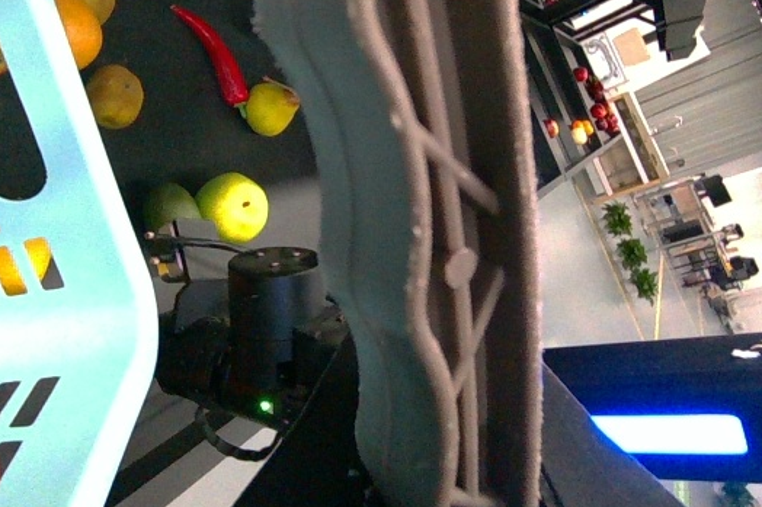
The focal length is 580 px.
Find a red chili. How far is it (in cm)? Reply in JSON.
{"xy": [221, 66], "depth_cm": 73.7}
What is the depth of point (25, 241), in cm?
23.0
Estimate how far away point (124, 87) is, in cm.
56.3
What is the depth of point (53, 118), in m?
0.20
